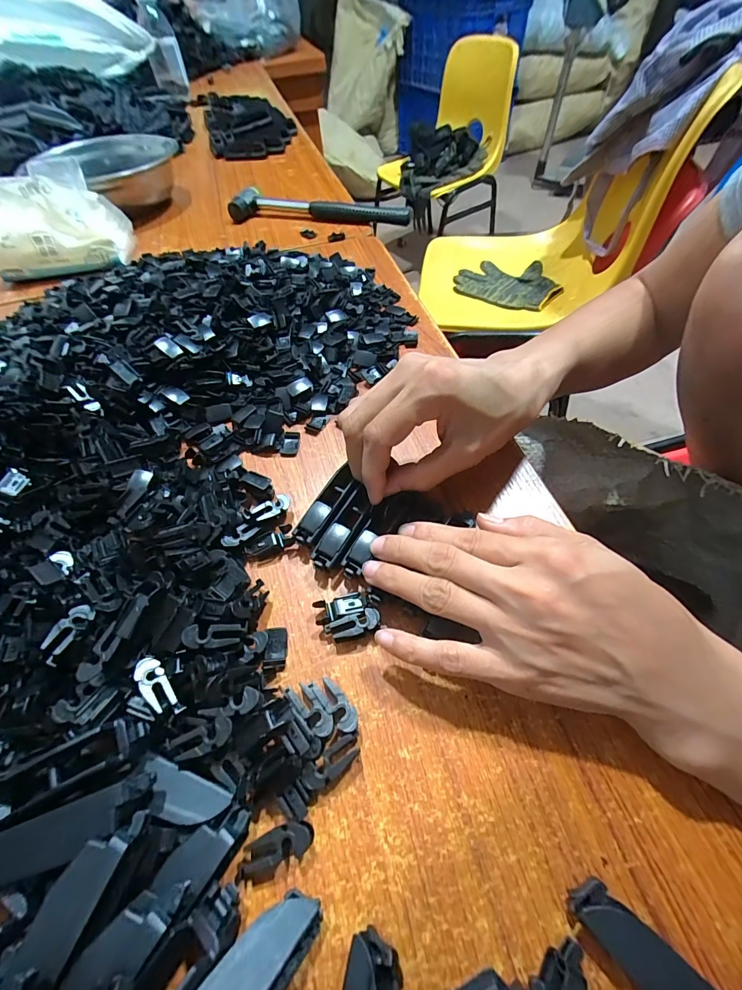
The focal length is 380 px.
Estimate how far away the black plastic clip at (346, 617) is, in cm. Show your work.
Edges: (316, 624), (379, 611)
True size ≈ 3.4 cm
Size in pixels = √((379 − 316)² + (624 − 611)²) = 64 px
Depth = focal length × true size / size in pixels = 380 × 3.4 / 64 = 20.2 cm
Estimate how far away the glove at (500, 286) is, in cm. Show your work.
Edges: (453, 287), (562, 287)
True size ≈ 21.7 cm
Size in pixels = 562 − 453 = 109 px
Depth = focal length × true size / size in pixels = 380 × 21.7 / 109 = 75.7 cm
